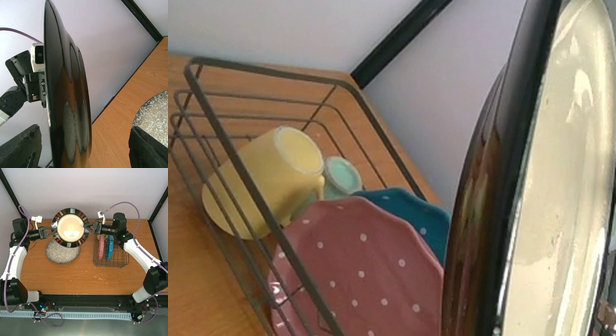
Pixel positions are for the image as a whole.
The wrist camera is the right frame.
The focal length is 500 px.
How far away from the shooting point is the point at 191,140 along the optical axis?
0.58 m

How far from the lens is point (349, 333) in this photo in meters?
0.45

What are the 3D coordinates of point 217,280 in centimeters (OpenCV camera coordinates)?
(-16.5, 10.8, 48.7)

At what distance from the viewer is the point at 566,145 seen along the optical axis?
168 mm

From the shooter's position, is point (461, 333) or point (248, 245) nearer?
point (461, 333)

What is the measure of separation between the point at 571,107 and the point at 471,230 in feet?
0.32

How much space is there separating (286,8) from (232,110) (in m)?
0.17

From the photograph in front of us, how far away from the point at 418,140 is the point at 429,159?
1.73 inches

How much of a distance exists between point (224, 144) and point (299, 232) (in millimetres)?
102

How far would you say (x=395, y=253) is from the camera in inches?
17.10

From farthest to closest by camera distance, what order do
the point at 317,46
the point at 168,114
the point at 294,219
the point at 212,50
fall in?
the point at 317,46 > the point at 212,50 > the point at 168,114 > the point at 294,219

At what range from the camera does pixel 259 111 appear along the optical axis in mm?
704

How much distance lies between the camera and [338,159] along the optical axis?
1.984 feet

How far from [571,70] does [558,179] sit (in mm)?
36

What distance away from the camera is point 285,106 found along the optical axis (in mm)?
755

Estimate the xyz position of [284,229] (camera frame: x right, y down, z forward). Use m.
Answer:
(-0.099, 0.058, 0.478)

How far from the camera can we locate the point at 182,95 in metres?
0.62

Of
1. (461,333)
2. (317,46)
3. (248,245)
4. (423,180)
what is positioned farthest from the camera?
(423,180)

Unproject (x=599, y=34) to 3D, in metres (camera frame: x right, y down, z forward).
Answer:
(0.069, -0.044, 0.163)

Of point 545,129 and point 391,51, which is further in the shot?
point 391,51

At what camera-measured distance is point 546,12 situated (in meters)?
0.09

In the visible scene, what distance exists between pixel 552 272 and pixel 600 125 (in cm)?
5.9

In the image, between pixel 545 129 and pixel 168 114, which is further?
pixel 168 114
